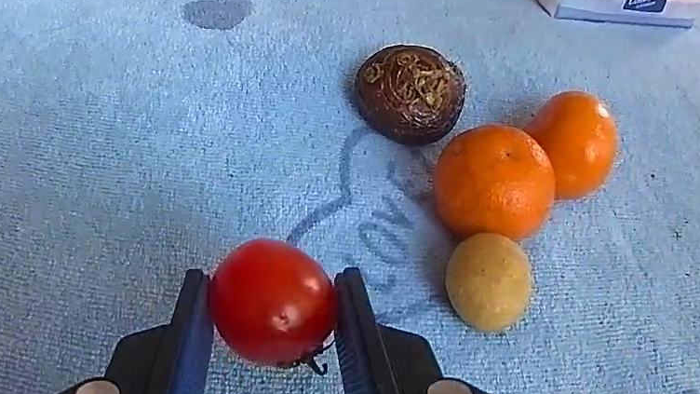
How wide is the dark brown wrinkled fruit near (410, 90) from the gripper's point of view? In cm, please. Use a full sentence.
The breadth of the dark brown wrinkled fruit near (410, 90) is about 4.0 centimetres.
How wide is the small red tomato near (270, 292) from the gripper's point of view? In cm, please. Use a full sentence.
The breadth of the small red tomato near (270, 292) is about 2.6 centimetres.
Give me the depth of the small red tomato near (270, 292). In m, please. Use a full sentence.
The distance from the camera to the small red tomato near (270, 292) is 0.107 metres.
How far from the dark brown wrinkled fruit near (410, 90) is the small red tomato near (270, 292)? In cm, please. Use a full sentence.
The distance of the small red tomato near (270, 292) from the dark brown wrinkled fruit near (410, 90) is about 11.1 centimetres.
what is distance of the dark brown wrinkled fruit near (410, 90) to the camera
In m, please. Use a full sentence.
The depth of the dark brown wrinkled fruit near (410, 90) is 0.196 metres.
